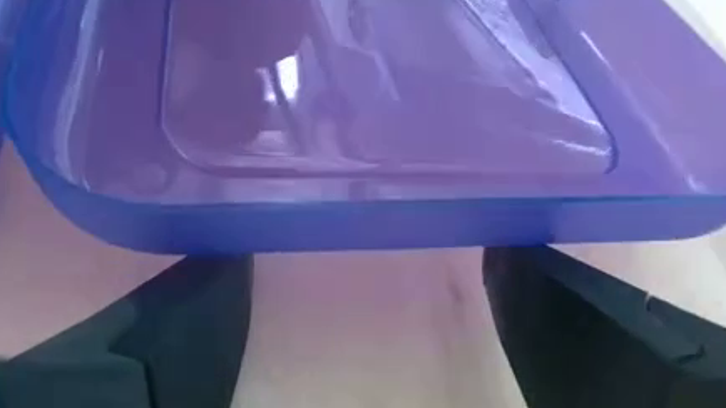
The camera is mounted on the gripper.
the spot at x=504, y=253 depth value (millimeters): 101
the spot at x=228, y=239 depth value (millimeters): 80
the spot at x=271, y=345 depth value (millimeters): 102
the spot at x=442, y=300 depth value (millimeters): 117
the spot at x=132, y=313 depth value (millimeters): 70
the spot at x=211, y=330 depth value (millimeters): 84
